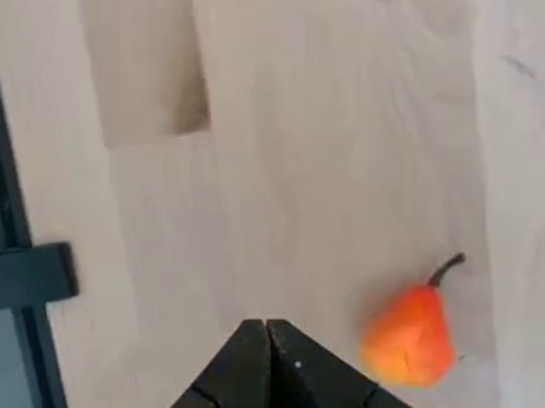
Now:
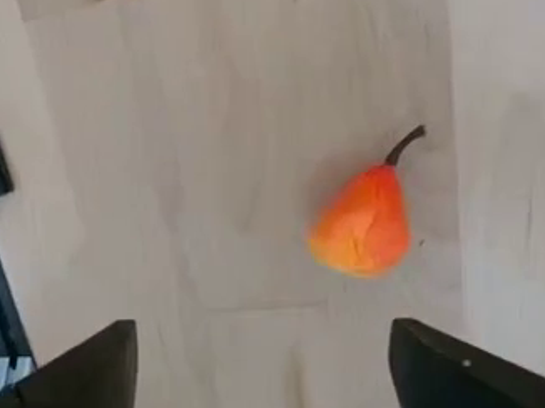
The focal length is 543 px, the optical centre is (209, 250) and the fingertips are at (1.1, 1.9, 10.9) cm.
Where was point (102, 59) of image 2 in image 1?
[174, 184]
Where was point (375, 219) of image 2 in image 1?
[422, 335]
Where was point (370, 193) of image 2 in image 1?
[417, 310]
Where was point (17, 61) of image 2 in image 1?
[96, 181]
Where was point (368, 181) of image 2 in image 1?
[415, 299]
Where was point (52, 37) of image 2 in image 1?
[131, 164]
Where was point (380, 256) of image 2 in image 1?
[427, 369]
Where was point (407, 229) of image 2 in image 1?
[450, 345]
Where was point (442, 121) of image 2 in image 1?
[478, 249]
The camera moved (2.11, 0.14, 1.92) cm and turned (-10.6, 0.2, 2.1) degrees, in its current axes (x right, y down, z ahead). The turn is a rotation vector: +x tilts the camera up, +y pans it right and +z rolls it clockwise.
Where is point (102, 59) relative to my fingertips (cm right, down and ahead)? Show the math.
In image 1: (174, 184)
Lens distortion: small
Corrected for the turn = (174, 184) rotated by (10.6, -0.2, -2.1) degrees = (166, 80)
Parallax in x = 166 - 102 = 64 px
Pixels from centre = 166 - 209 = -43 px
Depth = (focal length × move right - pixels from centre × move ahead) / parallax = (543 × 2.11 - (-43) × 1.92) / 64 = (1145.73 - (-82.56)) / 64 = 1228.29 / 64 = 19.2 cm
Right of the camera = (x - centre x) × depth / focal length = (102 - 209) × 19.2 / 543 = -3.8 cm
Down from the camera = (y - centre y) × depth / focal length = (59 - 250) × 19.2 / 543 = -6.8 cm
Offset = (right, down, depth) - fingertips = (-3.8, -6.8, 19.2) - (1.1, 1.9, 10.9) = (-4.9, -8.7, 8.3) cm
Would the fingertips close on that exact spot? no
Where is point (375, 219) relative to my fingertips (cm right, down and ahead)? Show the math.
In image 1: (422, 335)
Lens distortion: small
Corrected for the turn = (422, 335) rotated by (10.6, -0.2, -2.1) degrees = (419, 226)
Parallax in x = 419 - 375 = 44 px
Pixels from centre = 419 - 209 = 210 px
Depth = (focal length × move right - pixels from centre × move ahead) / parallax = (543 × 2.11 - 210 × 1.92) / 44 = (1145.73 - 403.2) / 44 = 742.53 / 44 = 16.9 cm
Right of the camera = (x - centre x) × depth / focal length = (375 - 209) × 16.9 / 543 = 5.2 cm
Down from the camera = (y - centre y) × depth / focal length = (219 - 250) × 16.9 / 543 = -1.0 cm
Offset = (right, down, depth) - fingertips = (5.2, -1.0, 16.9) - (1.1, 1.9, 10.9) = (4.1, -2.9, 6.0) cm
Would the fingertips close on that exact spot? no
